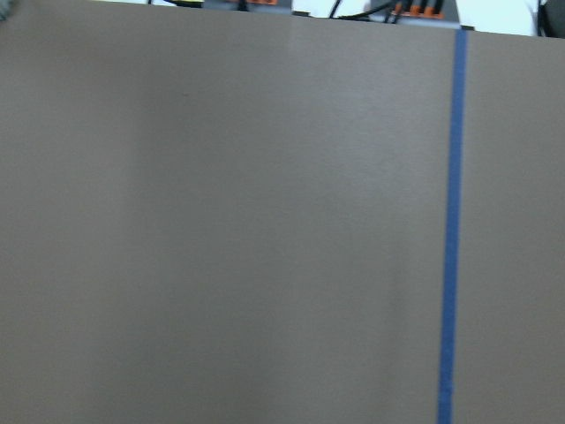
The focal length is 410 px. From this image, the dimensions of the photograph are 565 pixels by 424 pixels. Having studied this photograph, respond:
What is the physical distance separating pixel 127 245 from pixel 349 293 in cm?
16.4

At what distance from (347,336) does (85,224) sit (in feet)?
0.68

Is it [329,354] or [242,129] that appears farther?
[242,129]

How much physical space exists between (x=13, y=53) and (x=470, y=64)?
1.221 ft

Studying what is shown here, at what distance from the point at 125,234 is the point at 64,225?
4.6 centimetres

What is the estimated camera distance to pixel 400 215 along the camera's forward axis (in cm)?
30.3

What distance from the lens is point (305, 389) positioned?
27.6 centimetres

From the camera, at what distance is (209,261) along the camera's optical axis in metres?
0.29

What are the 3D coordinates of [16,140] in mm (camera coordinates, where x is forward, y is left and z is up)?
(316, 208, 55)

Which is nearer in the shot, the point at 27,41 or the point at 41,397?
the point at 41,397

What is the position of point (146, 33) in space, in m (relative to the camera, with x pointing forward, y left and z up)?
(0.337, 0.113, 0.147)

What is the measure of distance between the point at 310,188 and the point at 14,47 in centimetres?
27.0

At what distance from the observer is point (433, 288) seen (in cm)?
29.1

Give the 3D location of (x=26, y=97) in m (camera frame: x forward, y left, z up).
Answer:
(0.324, 0.205, 0.090)

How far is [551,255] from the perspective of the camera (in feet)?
0.97

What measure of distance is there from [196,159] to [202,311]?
113mm

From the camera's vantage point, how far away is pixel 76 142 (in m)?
0.32

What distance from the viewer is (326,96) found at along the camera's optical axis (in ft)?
1.06

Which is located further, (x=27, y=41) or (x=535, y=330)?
(x=27, y=41)

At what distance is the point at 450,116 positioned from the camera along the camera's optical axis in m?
0.32

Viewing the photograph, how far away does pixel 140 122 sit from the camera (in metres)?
0.32
